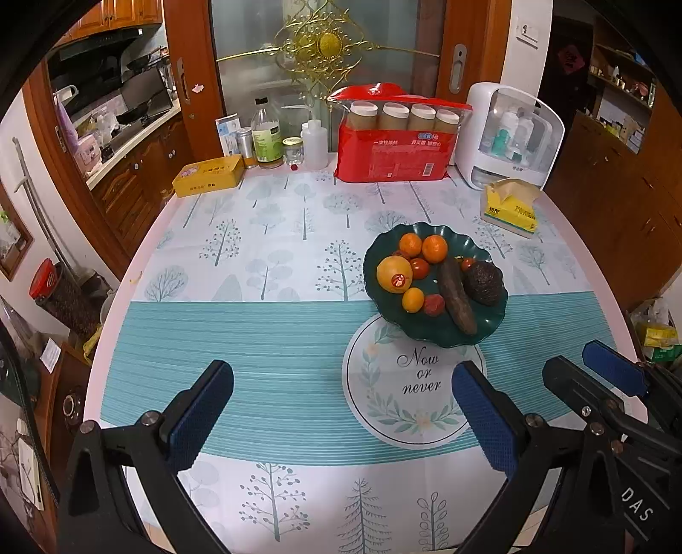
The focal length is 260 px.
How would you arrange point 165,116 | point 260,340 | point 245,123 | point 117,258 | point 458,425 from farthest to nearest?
point 165,116 → point 117,258 → point 245,123 → point 260,340 → point 458,425

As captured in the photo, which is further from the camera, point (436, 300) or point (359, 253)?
point (359, 253)

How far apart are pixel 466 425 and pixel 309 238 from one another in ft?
1.302

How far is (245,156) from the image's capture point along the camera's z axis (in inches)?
24.24

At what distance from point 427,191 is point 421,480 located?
0.581 m

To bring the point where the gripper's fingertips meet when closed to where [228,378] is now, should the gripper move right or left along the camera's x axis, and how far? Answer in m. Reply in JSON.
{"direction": "left", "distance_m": 0.049}

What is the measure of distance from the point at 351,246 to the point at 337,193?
172mm

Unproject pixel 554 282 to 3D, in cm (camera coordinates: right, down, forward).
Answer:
(45.2, -1.3, 41.5)

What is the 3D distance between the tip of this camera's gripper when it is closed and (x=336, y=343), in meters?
0.224

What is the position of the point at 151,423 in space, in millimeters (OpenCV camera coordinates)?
(-61, 44, 61)

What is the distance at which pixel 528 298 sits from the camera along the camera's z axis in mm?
393

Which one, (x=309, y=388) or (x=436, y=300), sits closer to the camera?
(x=309, y=388)

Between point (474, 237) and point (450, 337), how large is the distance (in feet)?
0.844

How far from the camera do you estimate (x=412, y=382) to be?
0.318m

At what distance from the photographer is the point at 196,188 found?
0.567 metres

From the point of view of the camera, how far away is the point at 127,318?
363 mm

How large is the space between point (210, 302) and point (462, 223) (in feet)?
1.679

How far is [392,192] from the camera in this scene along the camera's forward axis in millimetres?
563

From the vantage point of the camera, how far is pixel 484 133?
0.465m

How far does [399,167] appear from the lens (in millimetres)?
553

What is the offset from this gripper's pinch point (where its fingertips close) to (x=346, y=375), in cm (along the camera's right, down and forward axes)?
(1.0, 7.7, 19.4)

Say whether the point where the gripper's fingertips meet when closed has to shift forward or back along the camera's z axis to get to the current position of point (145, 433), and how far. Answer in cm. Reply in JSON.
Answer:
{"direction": "back", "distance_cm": 7.5}

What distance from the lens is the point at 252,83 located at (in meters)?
0.521

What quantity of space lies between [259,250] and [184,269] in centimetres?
15.1

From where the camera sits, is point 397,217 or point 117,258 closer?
point 397,217

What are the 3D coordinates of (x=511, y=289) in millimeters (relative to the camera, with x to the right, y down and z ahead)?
(314, 1, 405)

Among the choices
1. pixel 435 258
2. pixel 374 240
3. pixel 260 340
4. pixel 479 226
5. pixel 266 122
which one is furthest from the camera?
pixel 266 122
